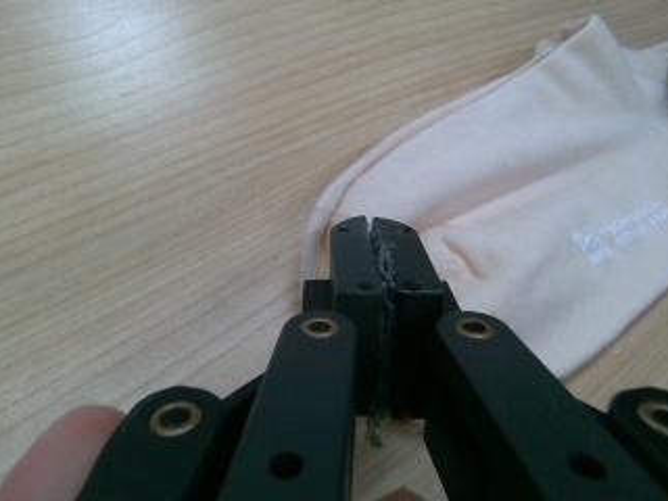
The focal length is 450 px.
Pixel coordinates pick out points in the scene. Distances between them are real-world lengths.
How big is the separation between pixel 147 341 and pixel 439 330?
0.223ft

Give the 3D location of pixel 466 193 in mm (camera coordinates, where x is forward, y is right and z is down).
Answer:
(129, 37, -16)

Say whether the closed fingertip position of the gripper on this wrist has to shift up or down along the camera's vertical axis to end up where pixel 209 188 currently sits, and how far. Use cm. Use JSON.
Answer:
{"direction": "up", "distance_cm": 2.5}

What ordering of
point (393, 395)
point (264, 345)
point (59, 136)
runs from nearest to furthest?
point (393, 395) < point (264, 345) < point (59, 136)

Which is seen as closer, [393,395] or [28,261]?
[393,395]

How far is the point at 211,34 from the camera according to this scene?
0.162 metres

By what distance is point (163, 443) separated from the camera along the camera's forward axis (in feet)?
0.175

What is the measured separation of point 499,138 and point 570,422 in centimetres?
11.0

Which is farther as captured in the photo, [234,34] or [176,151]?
[234,34]

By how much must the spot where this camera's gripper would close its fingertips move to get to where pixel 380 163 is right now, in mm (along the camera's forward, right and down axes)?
(17, 6, -32)

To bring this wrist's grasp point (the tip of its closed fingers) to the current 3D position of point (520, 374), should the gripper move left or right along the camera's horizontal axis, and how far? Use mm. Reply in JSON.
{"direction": "right", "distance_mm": 19}

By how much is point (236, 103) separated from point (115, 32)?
5.2 cm

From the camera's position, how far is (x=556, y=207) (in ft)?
0.444

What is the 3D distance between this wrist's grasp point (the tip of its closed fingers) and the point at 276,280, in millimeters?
22

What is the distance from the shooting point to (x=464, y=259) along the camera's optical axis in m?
0.115

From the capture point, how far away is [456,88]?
0.559 ft

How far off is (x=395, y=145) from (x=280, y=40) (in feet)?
0.215

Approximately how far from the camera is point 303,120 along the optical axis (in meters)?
0.148

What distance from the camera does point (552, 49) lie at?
0.594 feet

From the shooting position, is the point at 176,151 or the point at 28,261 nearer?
the point at 28,261

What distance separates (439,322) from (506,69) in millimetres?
145

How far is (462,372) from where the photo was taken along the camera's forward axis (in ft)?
0.209

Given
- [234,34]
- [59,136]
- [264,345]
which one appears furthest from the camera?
[234,34]

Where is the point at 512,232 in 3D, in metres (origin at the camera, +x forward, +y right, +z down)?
(0.124, 0.049, -0.005)

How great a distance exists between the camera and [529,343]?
10.3 cm

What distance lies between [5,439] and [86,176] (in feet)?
0.223

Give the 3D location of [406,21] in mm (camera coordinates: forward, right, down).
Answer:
(187, 30, -94)
